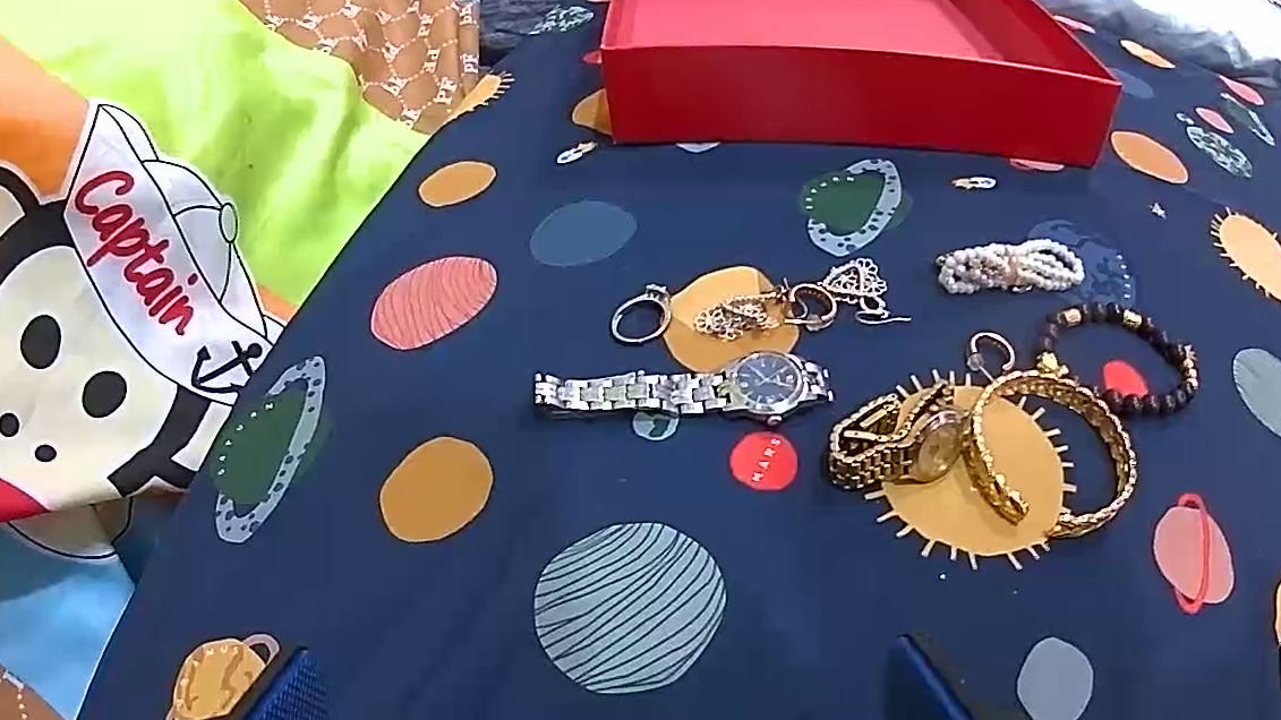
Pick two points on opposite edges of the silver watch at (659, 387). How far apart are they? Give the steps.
Physical span: about 8.8 cm
Endpoints: (535, 387), (829, 387)
Span in pixels = 829 - 535 = 294 px
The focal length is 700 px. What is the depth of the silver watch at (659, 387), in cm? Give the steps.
Depth = focal length * physical span / span in pixels = 700 * 8.8 / 294 = 21.0 cm
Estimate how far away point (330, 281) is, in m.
0.266
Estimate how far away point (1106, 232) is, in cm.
23.2
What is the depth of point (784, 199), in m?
0.258
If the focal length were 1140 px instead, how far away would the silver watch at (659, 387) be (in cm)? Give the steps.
Depth = focal length * physical span / span in pixels = 1140 * 8.8 / 294 = 34.1 cm
